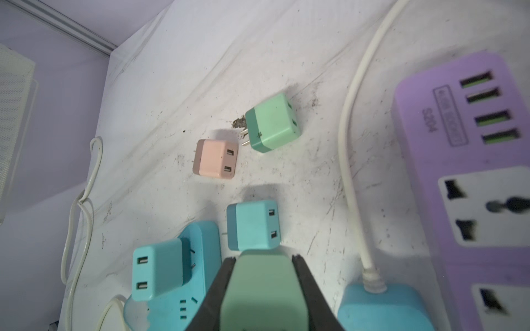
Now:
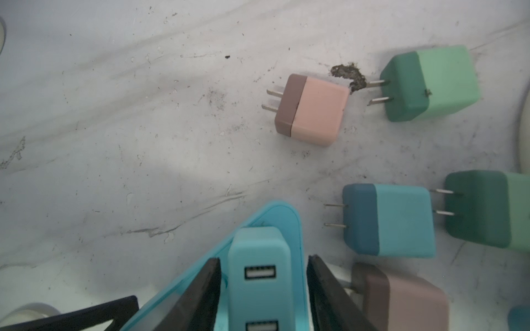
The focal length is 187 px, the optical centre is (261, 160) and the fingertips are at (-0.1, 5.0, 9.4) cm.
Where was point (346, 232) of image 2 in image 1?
[228, 237]
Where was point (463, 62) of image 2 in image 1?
[280, 106]
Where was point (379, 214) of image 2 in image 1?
[237, 223]
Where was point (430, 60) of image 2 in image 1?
[261, 111]
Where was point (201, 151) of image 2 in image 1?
[175, 195]
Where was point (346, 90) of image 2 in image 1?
[222, 143]
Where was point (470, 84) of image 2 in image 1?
[283, 121]
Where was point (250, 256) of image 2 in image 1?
[140, 252]
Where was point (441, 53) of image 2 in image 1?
[267, 103]
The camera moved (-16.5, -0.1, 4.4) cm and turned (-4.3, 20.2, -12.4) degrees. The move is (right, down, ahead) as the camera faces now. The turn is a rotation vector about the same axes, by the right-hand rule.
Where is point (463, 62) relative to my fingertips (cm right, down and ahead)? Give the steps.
In image 1: (280, 106)
Lens distortion: small
With the camera's turn undone = (280, 106) rotated by (4.3, -20.2, 12.4) degrees = (227, 88)
Disparity in x = 227 − 463 = -236 px
Pixels from centre = 227 − 261 = -34 px
Depth = (focal length × move right − pixels from centre × move ahead) ÷ disparity = (187 × (-16.5) − (-34) × 4.4) ÷ (-236) = (-3085.5 − (-149.6)) ÷ (-236) = -2935.9 ÷ (-236) = 12.4 cm
Right of the camera ≈ 13.5 cm
Down from the camera ≈ -6.1 cm
From the fingertips = (right, down, depth) − fingertips = (13.5, -6.1, 12.4) − (-0.1, 5.0, 9.4) = (13.6, -11.1, 3.0) cm
Between the fingers? no
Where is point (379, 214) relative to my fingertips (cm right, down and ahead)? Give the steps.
In image 1: (237, 223)
Lens distortion: small
With the camera's turn undone = (237, 223) rotated by (4.3, -20.2, 12.4) degrees = (152, 200)
Disparity in x = 152 − 379 = -227 px
Pixels from centre = 152 − 261 = -109 px
Depth = (focal length × move right − pixels from centre × move ahead) ÷ disparity = (187 × (-16.5) − (-109) × 4.4) ÷ (-227) = (-3085.5 − (-479.6)) ÷ (-227) = -2605.9 ÷ (-227) = 11.5 cm
Right of the camera ≈ 7.2 cm
Down from the camera ≈ 3.1 cm
From the fingertips = (right, down, depth) − fingertips = (7.2, 3.1, 11.5) − (-0.1, 5.0, 9.4) = (7.3, -1.9, 2.1) cm
Between the fingers? no
